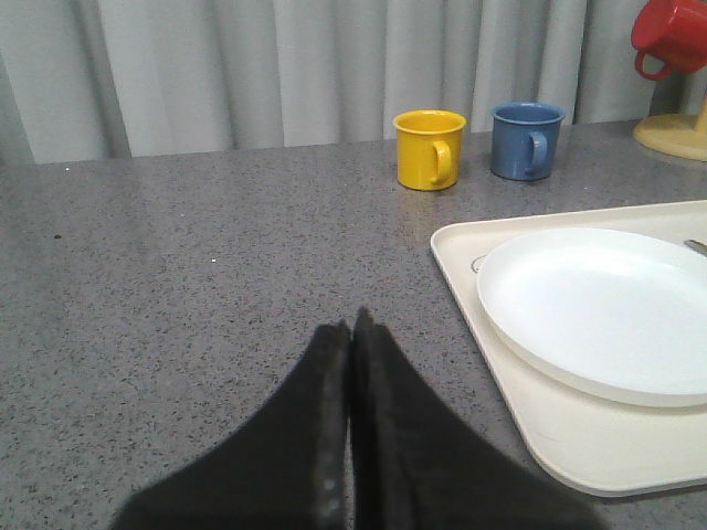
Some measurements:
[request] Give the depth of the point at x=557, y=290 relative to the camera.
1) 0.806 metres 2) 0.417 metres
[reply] 2)
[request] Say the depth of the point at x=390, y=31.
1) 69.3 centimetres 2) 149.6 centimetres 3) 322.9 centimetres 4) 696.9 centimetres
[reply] 1)
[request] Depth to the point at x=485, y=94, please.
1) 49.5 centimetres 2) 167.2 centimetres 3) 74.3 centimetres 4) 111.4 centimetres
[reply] 3)
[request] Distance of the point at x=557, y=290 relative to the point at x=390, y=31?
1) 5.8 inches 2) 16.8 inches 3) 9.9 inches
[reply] 2)
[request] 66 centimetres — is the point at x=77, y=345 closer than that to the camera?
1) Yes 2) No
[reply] 1)
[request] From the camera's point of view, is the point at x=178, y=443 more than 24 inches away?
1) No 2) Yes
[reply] 1)
